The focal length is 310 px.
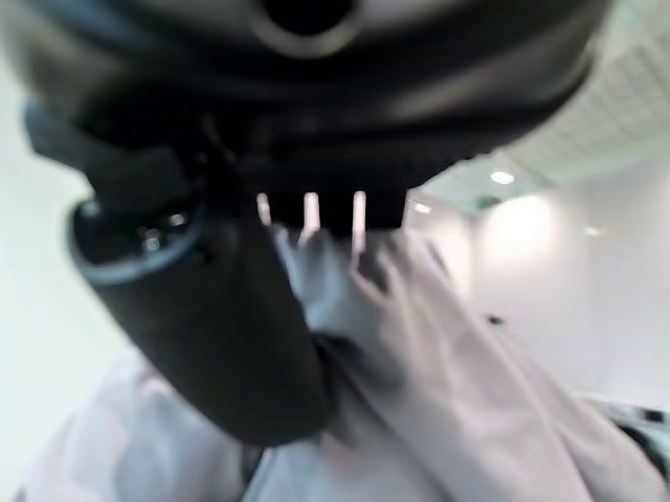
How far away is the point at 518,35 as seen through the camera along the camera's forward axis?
43 mm

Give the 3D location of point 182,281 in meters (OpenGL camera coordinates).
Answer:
(-0.026, -0.003, -0.054)

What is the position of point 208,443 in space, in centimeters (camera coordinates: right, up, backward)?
(-3.7, -5.4, -9.3)

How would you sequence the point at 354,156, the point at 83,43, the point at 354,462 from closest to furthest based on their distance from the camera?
the point at 83,43 < the point at 354,156 < the point at 354,462

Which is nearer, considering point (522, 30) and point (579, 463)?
point (522, 30)

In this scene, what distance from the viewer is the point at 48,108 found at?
0.047 m

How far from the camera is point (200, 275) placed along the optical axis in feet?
0.178

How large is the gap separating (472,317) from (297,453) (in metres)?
0.066

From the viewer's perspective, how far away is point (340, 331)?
8.5cm

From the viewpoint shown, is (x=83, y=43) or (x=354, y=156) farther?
(x=354, y=156)

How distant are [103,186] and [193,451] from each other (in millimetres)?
79

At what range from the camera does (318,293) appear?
0.091m

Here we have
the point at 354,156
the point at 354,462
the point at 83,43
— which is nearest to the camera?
the point at 83,43

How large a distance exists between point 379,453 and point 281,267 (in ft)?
0.188

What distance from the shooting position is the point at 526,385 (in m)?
0.097

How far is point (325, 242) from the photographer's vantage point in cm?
9.6

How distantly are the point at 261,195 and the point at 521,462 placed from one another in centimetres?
9.4

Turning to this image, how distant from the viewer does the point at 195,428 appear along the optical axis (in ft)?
0.308

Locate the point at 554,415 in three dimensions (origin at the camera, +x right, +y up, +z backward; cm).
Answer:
(7.2, -5.1, -10.4)

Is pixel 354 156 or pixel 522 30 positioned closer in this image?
pixel 522 30

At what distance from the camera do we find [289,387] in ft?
0.241

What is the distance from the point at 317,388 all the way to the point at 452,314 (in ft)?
0.155

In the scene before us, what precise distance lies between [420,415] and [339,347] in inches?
1.06
